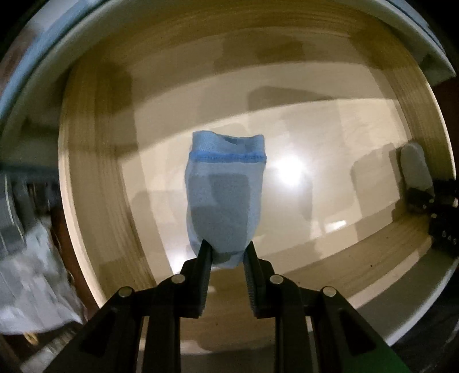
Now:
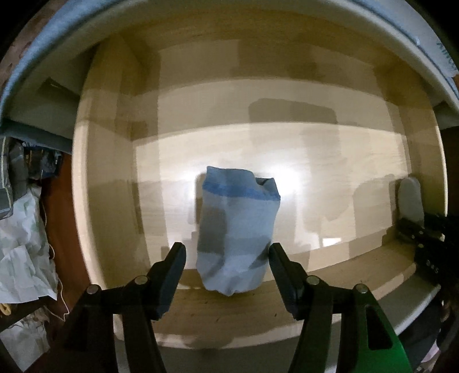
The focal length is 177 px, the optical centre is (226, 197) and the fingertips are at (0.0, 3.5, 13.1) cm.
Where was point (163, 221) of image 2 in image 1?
[159, 233]
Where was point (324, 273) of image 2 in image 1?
[331, 262]
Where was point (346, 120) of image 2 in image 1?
[333, 95]
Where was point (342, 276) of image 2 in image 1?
[350, 262]
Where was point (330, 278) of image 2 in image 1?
[336, 267]
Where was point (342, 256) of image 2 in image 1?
[349, 240]
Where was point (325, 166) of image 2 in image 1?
[316, 146]
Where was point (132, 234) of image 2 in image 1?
[130, 249]
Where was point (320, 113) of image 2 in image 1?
[307, 92]
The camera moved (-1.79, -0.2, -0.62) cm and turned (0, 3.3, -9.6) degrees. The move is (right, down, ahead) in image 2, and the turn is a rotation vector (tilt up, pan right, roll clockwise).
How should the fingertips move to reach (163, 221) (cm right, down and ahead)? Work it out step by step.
Match in image 1: (159, 233)
Lens distortion: too large to triangulate
Depth by eye ≈ 16.2 cm
Right of the camera ≈ -6.1 cm
Down from the camera ≈ 2.3 cm
Offset = (right, down, depth) − fingertips = (-6.1, 2.3, 16.2) − (0.0, 3.5, 13.1) = (-6.1, -1.2, 3.1) cm
Between the fingers? no
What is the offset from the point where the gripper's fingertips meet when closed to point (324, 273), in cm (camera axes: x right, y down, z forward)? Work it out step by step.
Match in image 1: (331, 262)
Lens distortion: too large to triangulate
Depth by eye ≈ 15.7 cm
Right of the camera ≈ 10.6 cm
Down from the camera ≈ 8.2 cm
Offset = (right, down, depth) − fingertips = (10.6, 8.2, 15.7) − (0.0, 3.5, 13.1) = (10.6, 4.7, 2.6) cm
Between the fingers? no
